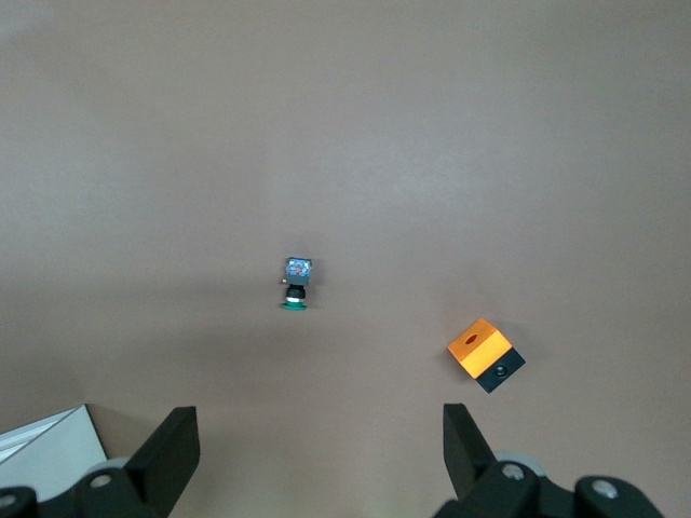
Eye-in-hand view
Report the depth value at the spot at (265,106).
Estimated at 61.7 cm.

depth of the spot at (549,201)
63.6 cm from the camera.

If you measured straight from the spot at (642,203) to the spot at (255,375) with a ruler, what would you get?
Looks like 65.9 cm.

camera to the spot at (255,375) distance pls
66.4 cm from the camera.

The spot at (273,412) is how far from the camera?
The depth is 67.2 cm.

